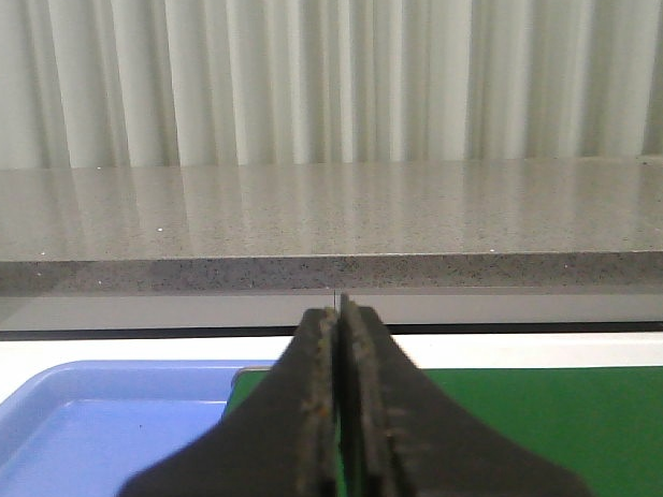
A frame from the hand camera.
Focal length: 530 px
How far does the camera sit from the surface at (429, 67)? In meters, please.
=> 1.023 m or so.
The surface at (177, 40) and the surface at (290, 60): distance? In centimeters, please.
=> It comes to 22.4 cm.
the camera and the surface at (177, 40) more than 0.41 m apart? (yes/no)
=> Yes.
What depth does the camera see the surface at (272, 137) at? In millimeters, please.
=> 1102 mm.
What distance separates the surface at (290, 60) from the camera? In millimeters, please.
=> About 1031 mm from the camera.
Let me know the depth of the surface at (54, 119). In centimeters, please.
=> Roughly 111.6 cm from the viewpoint.
